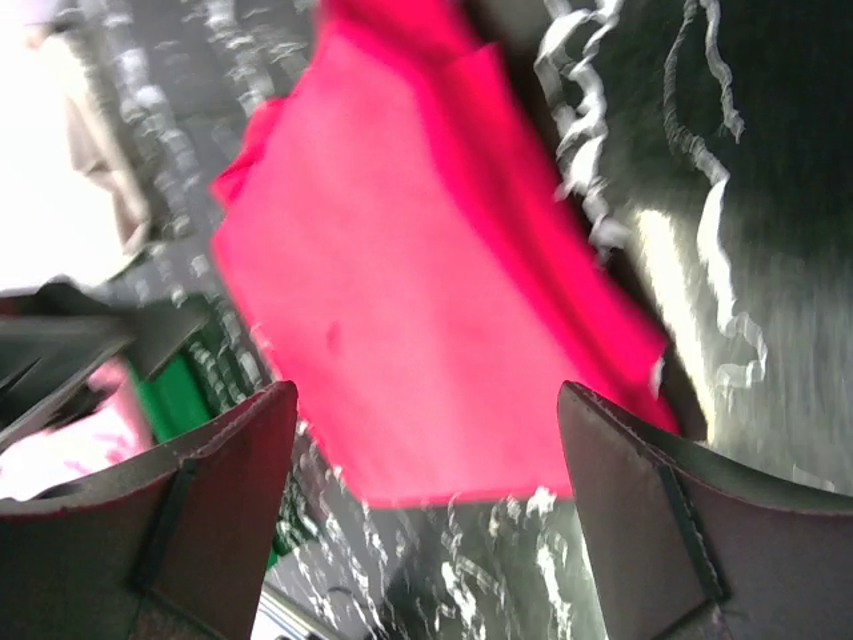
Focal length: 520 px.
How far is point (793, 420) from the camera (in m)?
0.18
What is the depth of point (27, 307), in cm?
34.6
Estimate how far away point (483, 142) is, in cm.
19.0
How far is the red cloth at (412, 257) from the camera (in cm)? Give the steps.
Physical size ≈ 20.7 cm
Edges: (305, 74), (547, 487)
Size in pixels = sqrt((547 - 305)^2 + (487 - 74)^2) = 479 px
Depth = focal length * physical size / size in pixels = 520 * 20.7 / 479 = 22.5 cm
